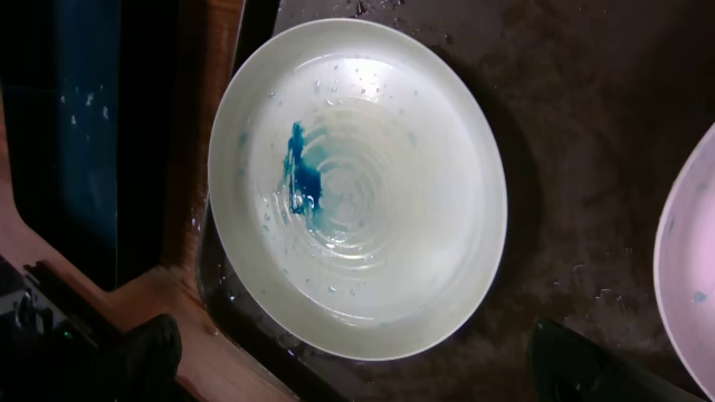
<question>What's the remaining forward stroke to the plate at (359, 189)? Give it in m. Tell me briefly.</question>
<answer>0.120 m.</answer>
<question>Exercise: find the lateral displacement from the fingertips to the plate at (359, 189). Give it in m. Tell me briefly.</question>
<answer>Best guess: 0.002 m to the right.</answer>
